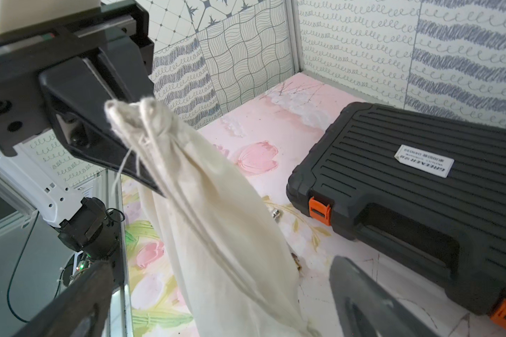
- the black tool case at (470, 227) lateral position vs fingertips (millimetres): right: 316
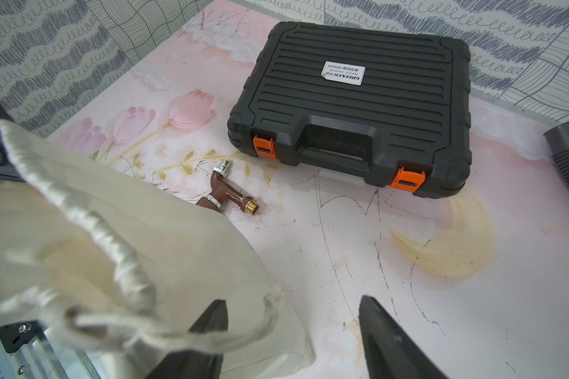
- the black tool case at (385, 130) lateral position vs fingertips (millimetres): right: 135
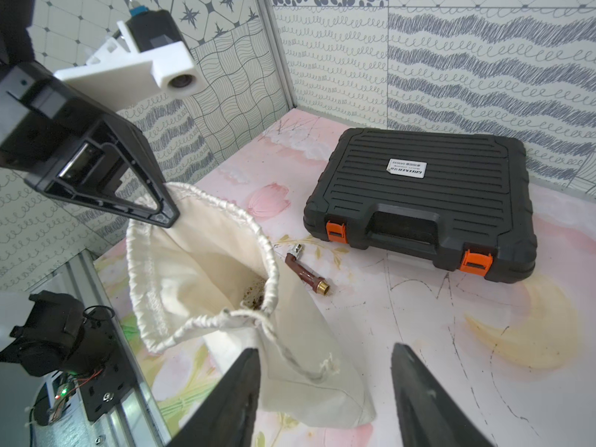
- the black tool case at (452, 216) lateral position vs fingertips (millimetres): right: 203
